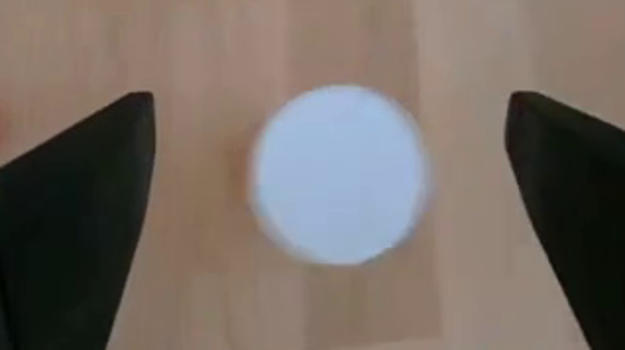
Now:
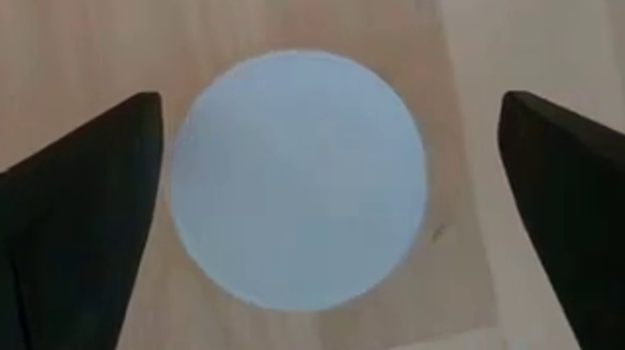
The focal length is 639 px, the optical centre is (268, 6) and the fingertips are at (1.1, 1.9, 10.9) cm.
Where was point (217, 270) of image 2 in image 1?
[293, 232]
